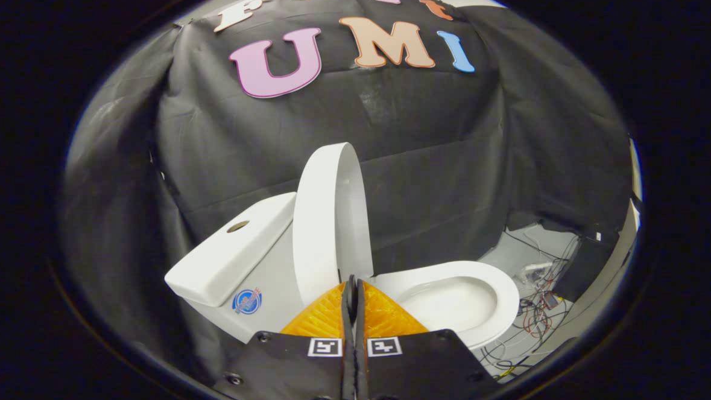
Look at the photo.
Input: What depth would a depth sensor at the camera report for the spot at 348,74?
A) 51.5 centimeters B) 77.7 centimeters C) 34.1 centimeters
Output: A) 51.5 centimeters
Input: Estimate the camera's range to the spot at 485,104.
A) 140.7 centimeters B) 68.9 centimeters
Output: B) 68.9 centimeters
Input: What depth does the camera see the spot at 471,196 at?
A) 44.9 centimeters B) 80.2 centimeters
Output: B) 80.2 centimeters
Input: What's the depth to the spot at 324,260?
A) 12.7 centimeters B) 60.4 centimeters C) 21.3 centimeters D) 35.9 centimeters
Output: A) 12.7 centimeters
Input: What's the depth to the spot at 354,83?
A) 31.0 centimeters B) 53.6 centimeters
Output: B) 53.6 centimeters
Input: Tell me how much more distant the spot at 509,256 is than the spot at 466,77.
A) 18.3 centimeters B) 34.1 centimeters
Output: A) 18.3 centimeters
